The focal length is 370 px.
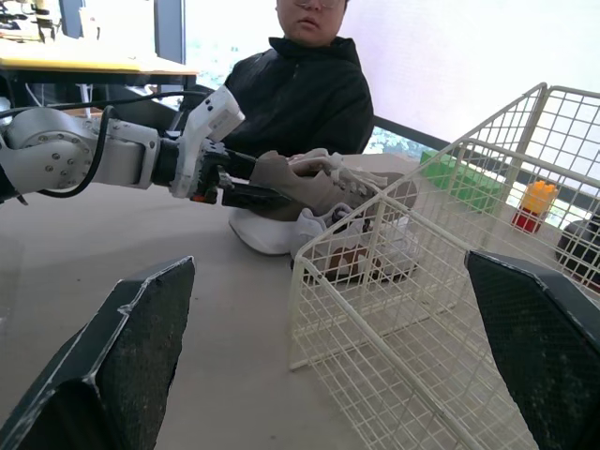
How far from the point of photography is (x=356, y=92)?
839 millimetres

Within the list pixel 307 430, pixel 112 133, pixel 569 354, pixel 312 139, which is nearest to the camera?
pixel 569 354

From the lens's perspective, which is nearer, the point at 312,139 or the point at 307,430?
the point at 307,430

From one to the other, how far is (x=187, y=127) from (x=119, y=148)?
6.4 cm

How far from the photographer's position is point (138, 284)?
0.075 meters

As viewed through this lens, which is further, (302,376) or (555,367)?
(302,376)

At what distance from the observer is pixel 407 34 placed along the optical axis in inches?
38.63

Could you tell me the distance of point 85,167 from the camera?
1.055 feet

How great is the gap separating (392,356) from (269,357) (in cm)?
11.8

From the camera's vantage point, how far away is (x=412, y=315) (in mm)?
346

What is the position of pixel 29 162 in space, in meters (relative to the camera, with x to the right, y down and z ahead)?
(-0.215, -0.051, 0.290)

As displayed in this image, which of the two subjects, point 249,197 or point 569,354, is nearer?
point 569,354

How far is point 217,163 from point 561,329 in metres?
0.337

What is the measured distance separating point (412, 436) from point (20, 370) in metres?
0.269

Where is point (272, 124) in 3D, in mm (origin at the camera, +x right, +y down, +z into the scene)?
(-66, -239, 858)

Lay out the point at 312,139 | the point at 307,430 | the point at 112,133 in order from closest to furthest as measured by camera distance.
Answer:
the point at 307,430
the point at 112,133
the point at 312,139

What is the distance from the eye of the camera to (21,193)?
301 mm

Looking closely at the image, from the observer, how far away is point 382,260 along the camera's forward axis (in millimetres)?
364

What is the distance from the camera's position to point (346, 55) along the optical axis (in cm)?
87.1

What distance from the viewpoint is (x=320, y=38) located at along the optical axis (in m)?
0.848

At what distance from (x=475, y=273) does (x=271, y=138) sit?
2.629 ft

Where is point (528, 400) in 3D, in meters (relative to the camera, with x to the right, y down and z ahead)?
(0.047, 0.036, 0.075)

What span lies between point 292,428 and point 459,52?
93.7 centimetres
